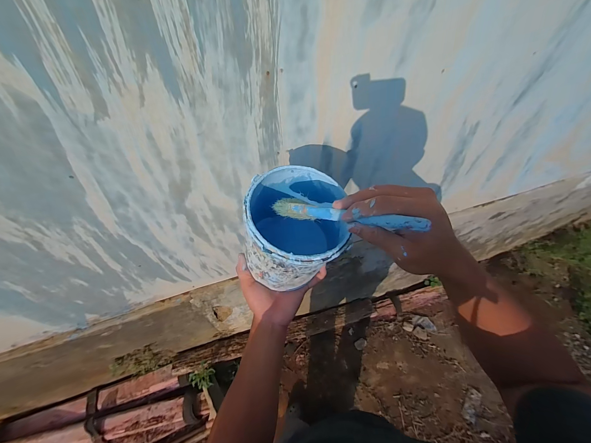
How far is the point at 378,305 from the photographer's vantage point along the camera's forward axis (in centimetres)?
152.5

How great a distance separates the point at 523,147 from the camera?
2.733 ft

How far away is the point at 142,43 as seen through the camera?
1.119 ft

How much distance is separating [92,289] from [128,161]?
462 millimetres

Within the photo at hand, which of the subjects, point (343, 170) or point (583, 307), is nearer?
point (343, 170)

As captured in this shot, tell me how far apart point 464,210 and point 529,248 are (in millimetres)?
1141

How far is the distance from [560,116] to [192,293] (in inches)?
50.20

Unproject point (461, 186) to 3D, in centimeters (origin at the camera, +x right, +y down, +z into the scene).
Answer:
(58.0, -12.2, 89.5)

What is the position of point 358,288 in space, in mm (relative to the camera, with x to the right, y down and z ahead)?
(338, 363, 1382)

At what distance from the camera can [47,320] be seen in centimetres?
75.4

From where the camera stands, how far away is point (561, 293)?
1.54 meters

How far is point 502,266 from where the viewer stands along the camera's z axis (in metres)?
1.65

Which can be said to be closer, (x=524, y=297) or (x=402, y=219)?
(x=402, y=219)

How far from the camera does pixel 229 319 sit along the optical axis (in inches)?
45.24

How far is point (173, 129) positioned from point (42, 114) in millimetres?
170

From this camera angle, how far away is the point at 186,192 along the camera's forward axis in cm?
55.6

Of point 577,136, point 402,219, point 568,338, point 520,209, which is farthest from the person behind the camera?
point 568,338

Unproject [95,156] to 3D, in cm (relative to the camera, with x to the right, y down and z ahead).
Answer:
(-33.9, -11.0, 43.4)

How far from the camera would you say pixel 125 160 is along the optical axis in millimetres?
455

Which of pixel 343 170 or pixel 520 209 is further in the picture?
pixel 520 209

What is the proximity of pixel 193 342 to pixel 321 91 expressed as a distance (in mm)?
1253

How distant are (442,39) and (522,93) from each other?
33.3 centimetres

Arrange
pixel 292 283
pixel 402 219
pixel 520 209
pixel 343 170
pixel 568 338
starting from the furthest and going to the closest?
pixel 568 338 → pixel 520 209 → pixel 343 170 → pixel 292 283 → pixel 402 219
